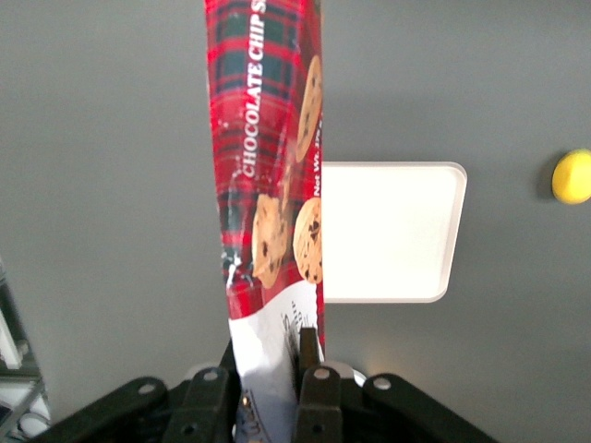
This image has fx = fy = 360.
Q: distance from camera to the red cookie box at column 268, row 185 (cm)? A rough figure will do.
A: 10
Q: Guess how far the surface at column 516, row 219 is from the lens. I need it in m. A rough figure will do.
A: 0.55
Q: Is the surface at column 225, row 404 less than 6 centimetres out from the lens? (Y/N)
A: N
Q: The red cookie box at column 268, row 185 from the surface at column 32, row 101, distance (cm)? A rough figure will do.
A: 57
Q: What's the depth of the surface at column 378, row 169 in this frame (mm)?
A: 519
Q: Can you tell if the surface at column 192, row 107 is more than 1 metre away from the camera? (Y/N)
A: N
